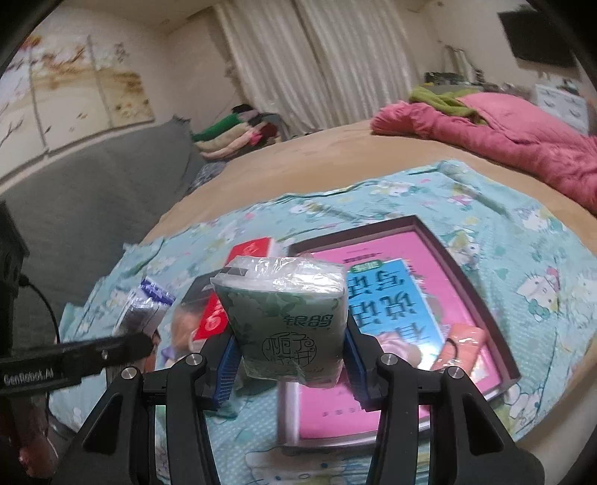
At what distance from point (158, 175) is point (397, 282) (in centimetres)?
138.2

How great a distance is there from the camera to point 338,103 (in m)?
2.35

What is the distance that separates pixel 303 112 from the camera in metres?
2.44

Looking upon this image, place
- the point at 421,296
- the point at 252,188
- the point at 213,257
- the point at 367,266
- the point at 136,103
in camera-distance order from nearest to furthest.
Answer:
the point at 421,296
the point at 367,266
the point at 213,257
the point at 252,188
the point at 136,103

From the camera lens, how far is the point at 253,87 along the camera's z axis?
2175 mm

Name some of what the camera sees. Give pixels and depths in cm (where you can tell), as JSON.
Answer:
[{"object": "orange packet", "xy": [461, 345], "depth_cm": 17.1}, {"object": "pink book", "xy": [388, 299], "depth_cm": 27.2}, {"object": "green tissue pack", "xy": [286, 312], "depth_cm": 8.5}, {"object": "grey headboard", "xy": [93, 179]}]

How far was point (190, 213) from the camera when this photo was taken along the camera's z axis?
87.6cm

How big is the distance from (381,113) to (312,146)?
1.455 ft

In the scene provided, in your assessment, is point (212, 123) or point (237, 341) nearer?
point (237, 341)

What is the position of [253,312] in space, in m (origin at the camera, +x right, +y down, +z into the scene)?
(-0.016, 0.023, 0.089)

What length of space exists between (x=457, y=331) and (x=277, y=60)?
3038 millimetres

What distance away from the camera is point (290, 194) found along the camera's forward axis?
0.65 m

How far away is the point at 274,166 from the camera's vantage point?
41.33 inches

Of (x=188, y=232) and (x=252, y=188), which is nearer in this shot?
(x=188, y=232)

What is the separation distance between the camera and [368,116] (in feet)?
7.97

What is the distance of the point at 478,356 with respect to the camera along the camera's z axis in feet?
0.54

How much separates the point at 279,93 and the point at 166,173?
1.91m

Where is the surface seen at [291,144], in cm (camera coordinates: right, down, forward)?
(-1.9, -78.3, 149.2)
